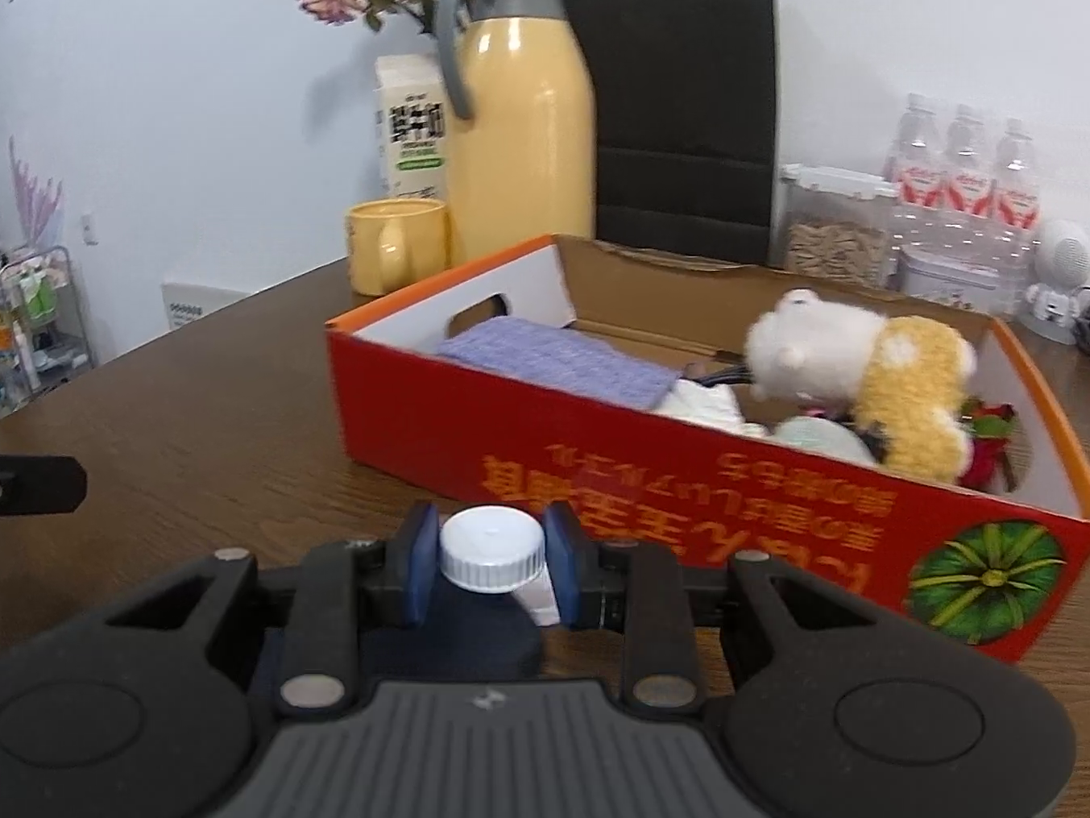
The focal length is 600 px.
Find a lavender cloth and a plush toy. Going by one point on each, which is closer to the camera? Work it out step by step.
Lavender cloth: pixel (511, 346), depth ~ 28.1 cm
Plush toy: pixel (900, 371), depth ~ 22.8 cm
Comparison: 22.8 < 28.1
Answer: plush toy
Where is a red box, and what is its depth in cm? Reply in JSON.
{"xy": [984, 568], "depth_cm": 14.0}
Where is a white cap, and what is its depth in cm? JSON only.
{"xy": [492, 546], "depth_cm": 13.2}
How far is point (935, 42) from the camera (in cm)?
45.1
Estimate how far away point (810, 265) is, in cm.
51.9
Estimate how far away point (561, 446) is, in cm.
21.7
